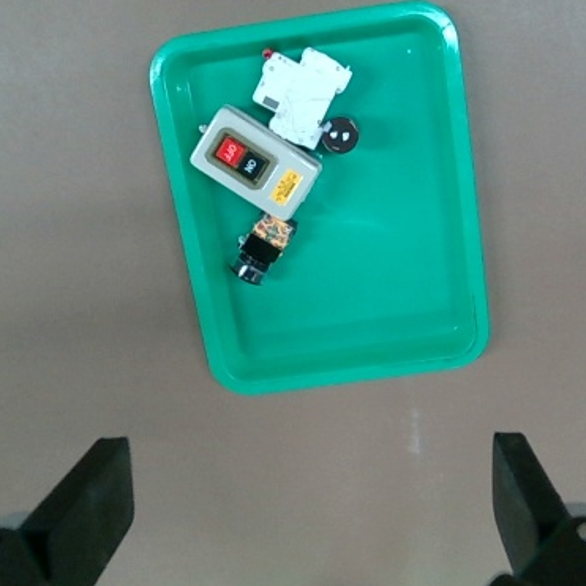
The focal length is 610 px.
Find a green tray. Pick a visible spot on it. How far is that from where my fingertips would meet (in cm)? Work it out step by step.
Where the fingertips would meet: at (315, 446), depth ≈ 16.4 cm
Green tray: at (365, 288), depth ≈ 58.4 cm
Forward = object depth - fingertip depth = 58.4 - 16.4 = 42.0 cm
Right of the fingertips ≈ 2.1 cm
Down from the fingertips ≈ 0.7 cm
Straight-line distance = sqrt(forward^2 + right^2 + down^2) = sqrt(42.0^2 + 2.1^2 + 0.7^2) = 42.1 cm
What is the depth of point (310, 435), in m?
0.620
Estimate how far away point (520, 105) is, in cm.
54.8
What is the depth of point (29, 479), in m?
0.634
